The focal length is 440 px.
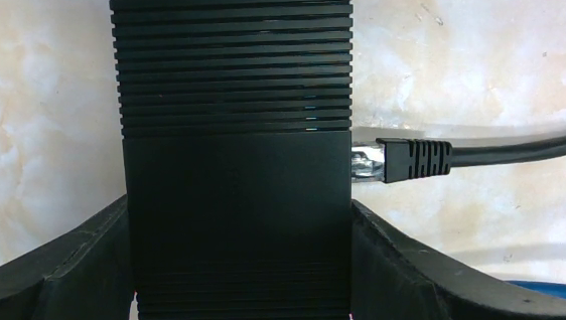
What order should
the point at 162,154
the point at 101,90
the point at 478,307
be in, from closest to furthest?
the point at 478,307, the point at 162,154, the point at 101,90

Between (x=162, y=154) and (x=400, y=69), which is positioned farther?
(x=400, y=69)

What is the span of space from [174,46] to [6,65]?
0.068 metres

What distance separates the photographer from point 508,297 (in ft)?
0.245

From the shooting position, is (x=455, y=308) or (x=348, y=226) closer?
(x=455, y=308)

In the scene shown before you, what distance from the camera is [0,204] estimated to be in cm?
14.5

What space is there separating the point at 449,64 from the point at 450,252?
0.067 m

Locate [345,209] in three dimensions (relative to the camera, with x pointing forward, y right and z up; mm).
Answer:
(126, 17, -14)

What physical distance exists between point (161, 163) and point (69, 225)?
0.056 m

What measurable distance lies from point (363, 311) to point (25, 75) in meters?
0.131

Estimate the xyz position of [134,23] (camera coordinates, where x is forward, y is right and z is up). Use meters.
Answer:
(0.111, -0.039, 0.036)

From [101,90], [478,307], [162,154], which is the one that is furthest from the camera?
[101,90]

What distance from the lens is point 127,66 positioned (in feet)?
0.371

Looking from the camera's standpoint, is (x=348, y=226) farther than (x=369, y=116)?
No

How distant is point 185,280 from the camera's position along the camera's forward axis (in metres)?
0.126

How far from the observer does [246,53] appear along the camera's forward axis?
0.115 m

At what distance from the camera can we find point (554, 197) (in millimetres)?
163

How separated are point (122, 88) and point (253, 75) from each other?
36 mm

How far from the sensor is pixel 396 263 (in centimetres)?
10.0

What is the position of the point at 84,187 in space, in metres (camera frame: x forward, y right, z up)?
(0.146, -0.070, -0.010)

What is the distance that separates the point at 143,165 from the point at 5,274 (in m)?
0.048

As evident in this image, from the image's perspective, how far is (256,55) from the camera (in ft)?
0.380

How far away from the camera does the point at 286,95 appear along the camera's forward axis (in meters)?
0.118
